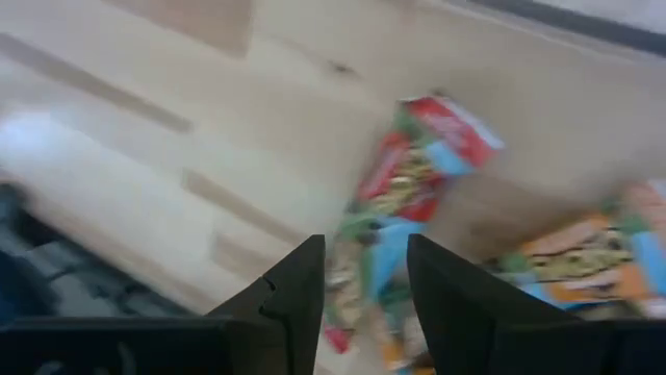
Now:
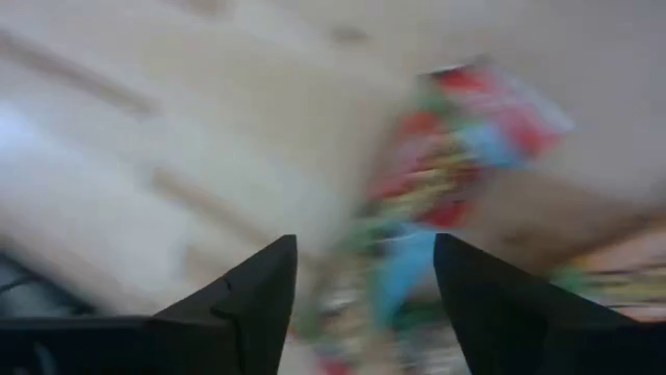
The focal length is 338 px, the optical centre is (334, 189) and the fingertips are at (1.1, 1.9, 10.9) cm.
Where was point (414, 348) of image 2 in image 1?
[397, 319]
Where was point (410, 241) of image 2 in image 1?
[391, 232]
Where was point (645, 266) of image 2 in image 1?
[570, 249]
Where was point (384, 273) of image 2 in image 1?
[372, 258]
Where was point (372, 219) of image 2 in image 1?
[361, 214]
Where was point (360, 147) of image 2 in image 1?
[352, 156]
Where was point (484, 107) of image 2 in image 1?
[439, 130]
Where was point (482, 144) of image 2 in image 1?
[438, 158]
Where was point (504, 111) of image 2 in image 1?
[454, 134]
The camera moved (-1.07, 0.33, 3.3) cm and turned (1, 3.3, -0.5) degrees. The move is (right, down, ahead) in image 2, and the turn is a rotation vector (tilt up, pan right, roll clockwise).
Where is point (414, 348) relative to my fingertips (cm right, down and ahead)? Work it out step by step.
In image 1: (397, 319)
Lens distortion: small
Corrected for the turn = (397, 319) rotated by (-1, -3.3, 0.5) degrees = (376, 325)
Disparity in x = 376 − 414 = -38 px
Pixels from centre = 376 − 334 = 42 px
Depth = (focal length × move right − pixels from centre × move ahead) / disparity = (338 × (-1.07) − 42 × 3.3) / (-38) = (-361.66 − 138.6) / (-38) = -500.26 / (-38) = 13.2 cm
Right of the camera = (x − centre x) × depth / focal length = (414 − 334) × 13.2 / 338 = 3.1 cm
Down from the camera = (y − centre y) × depth / focal length = (348 − 189) × 13.2 / 338 = 6.2 cm
Offset = (right, down, depth) − fingertips = (3.1, 6.2, 13.2) − (1.1, 1.9, 10.9) = (2.0, 4.3, 2.3) cm
If I closed now, would that point be between the fingertips? no
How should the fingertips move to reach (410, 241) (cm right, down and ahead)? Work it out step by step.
In image 1: (391, 232)
Lens distortion: small
Corrected for the turn = (391, 232) rotated by (-1, -3.3, 0.5) degrees = (371, 238)
Disparity in x = 371 − 410 = -39 px
Pixels from centre = 371 − 334 = 37 px
Depth = (focal length × move right − pixels from centre × move ahead) / disparity = (338 × (-1.07) − 37 × 3.3) / (-39) = (-361.66 − 122.1) / (-39) = -483.76 / (-39) = 12.4 cm
Right of the camera = (x − centre x) × depth / focal length = (410 − 334) × 12.4 / 338 = 2.8 cm
Down from the camera = (y − centre y) × depth / focal length = (241 − 189) × 12.4 / 338 = 1.9 cm
Offset = (right, down, depth) − fingertips = (2.8, 1.9, 12.4) − (1.1, 1.9, 10.9) = (1.7, 0.0, 1.5) cm
If I closed now, would that point be between the fingertips? maybe
